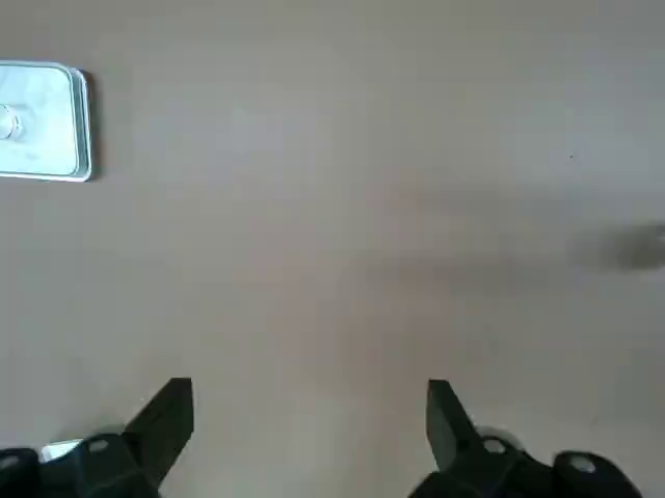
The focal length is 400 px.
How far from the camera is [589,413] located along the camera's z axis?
61.2 cm

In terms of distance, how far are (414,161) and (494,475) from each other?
50.6cm

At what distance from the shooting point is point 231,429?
0.660 metres

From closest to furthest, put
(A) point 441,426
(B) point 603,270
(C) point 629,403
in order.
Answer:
1. (A) point 441,426
2. (B) point 603,270
3. (C) point 629,403

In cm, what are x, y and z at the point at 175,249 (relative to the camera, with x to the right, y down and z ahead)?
(-23.9, -0.8, 60.3)

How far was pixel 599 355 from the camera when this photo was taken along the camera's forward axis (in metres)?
0.593

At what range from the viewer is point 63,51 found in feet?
1.808

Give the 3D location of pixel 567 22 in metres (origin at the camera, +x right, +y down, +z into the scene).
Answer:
(0.295, -0.294, 0.504)

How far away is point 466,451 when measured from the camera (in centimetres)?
9.8

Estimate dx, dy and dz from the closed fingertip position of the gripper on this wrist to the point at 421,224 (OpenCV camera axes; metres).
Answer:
(0.132, -0.093, 0.416)

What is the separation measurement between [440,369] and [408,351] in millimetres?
57

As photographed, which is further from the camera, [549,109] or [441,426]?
[549,109]

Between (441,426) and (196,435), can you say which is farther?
(196,435)

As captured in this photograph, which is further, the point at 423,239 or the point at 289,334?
the point at 289,334

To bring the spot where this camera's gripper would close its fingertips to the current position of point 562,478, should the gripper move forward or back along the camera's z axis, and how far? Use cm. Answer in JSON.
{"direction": "back", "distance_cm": 6.7}

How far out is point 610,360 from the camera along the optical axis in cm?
59.3

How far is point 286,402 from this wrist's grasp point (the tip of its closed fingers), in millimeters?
526

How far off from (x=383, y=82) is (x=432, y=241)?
0.227 meters

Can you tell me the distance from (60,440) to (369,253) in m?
0.617

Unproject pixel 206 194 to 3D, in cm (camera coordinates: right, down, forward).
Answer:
(-18.5, -8.7, 58.2)

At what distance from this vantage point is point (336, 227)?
58.2cm

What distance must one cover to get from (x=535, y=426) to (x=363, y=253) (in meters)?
0.385

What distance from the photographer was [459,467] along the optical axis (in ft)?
0.294

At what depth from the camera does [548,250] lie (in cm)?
56.7

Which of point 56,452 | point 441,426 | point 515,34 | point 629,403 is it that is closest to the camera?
point 441,426

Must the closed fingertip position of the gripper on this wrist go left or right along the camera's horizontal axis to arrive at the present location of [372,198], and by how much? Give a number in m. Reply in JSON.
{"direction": "right", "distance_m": 0.062}

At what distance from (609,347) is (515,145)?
0.330 m
